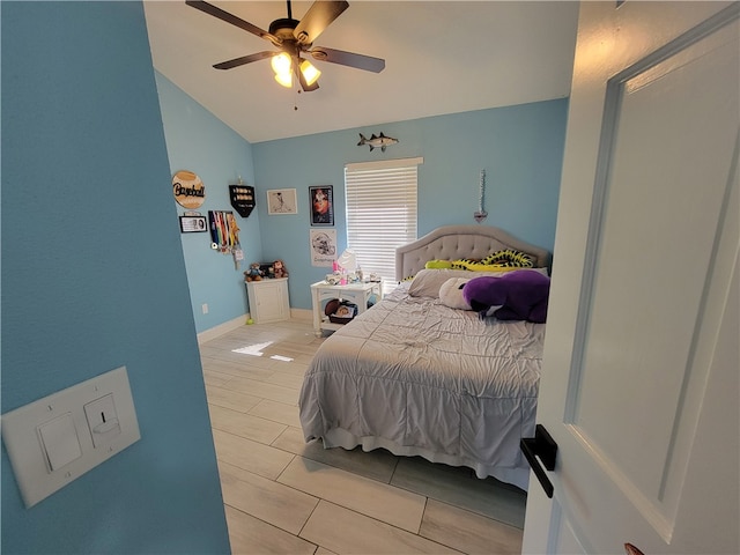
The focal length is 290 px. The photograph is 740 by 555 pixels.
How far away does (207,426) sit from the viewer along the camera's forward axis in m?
0.66

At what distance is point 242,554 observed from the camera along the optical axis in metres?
1.25

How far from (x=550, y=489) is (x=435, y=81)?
9.88 feet

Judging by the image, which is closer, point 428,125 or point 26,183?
point 26,183

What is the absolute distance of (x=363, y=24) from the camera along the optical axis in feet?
6.77

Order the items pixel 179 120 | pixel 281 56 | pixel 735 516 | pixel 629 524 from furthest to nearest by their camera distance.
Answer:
1. pixel 179 120
2. pixel 281 56
3. pixel 629 524
4. pixel 735 516

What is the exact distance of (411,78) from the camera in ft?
8.54

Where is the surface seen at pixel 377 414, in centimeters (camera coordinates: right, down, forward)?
(4, 77, 162)

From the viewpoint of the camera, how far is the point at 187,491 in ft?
1.98

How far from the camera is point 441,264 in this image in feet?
10.3

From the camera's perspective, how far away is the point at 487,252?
3123mm

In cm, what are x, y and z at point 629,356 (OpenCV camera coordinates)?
(41, 12, 45)

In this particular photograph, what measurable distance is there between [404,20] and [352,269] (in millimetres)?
2494

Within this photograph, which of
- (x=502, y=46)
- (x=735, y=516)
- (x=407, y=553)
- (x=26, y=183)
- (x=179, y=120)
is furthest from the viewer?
(x=179, y=120)

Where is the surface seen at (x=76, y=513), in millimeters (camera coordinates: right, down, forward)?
(-434, 350, 426)

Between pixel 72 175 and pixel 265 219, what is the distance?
4.02 meters

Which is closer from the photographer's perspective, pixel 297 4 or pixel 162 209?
pixel 162 209

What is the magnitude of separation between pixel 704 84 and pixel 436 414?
1.47 meters

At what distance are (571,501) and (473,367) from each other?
0.87 meters

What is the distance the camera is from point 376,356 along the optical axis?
1.58m

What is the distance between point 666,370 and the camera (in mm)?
389

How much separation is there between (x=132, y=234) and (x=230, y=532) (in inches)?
61.2

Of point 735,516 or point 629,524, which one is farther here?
point 629,524
